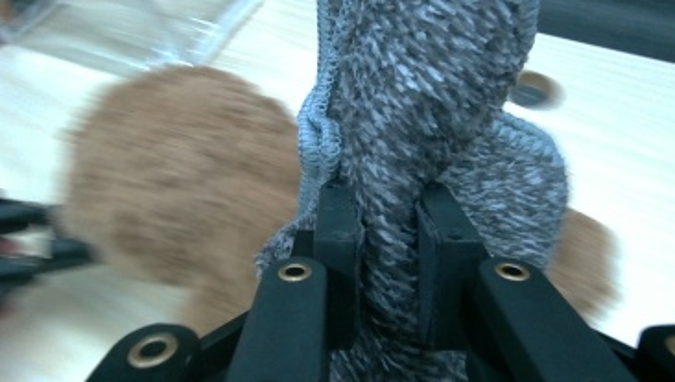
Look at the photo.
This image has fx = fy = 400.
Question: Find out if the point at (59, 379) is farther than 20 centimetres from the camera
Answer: Yep

